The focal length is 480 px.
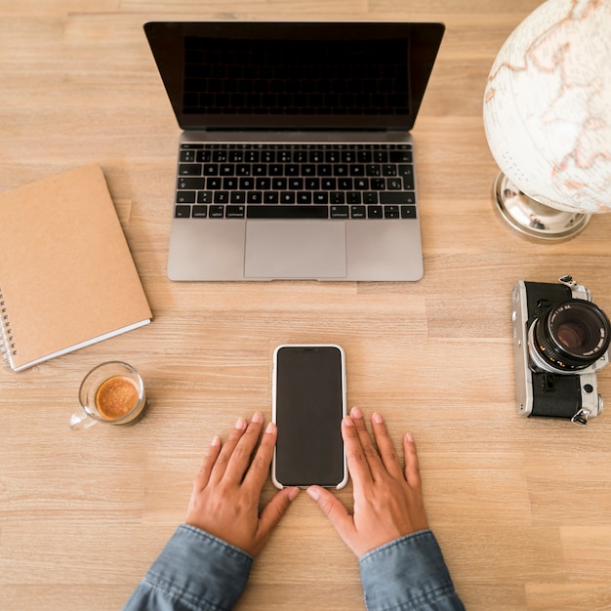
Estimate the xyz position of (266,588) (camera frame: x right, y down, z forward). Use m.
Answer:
(-0.05, 0.39, 0.67)

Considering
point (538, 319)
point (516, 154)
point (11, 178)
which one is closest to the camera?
point (516, 154)

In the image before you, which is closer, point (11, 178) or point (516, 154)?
point (516, 154)

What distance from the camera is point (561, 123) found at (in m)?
0.53

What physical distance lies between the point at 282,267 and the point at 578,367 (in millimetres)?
455

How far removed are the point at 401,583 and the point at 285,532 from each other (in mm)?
170

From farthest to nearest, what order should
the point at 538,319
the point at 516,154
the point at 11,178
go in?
the point at 11,178 → the point at 538,319 → the point at 516,154

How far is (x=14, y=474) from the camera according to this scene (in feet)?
2.32

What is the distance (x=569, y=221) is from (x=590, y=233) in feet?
0.16

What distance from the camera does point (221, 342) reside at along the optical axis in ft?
2.51

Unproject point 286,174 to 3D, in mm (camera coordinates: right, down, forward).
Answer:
(-33, -225, 820)

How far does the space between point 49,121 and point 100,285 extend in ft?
1.12

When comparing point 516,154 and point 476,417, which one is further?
point 476,417

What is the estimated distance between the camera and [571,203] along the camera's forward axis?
0.61 meters

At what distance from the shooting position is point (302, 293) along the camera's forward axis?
0.79m

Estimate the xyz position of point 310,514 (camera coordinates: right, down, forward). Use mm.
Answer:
(8, 301, 689)

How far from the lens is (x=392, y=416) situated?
29.0 inches

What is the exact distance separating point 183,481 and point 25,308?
0.37 m

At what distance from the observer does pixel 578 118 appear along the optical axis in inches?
20.1

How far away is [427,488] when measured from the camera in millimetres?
707

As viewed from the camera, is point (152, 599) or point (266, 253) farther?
point (266, 253)

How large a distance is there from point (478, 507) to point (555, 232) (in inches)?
17.8

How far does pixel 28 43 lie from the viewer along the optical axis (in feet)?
2.98
